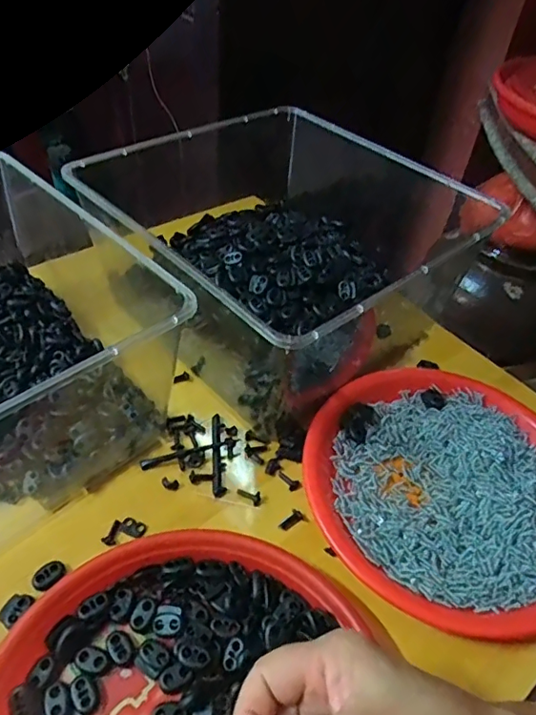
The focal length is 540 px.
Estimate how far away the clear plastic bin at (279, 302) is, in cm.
55.0
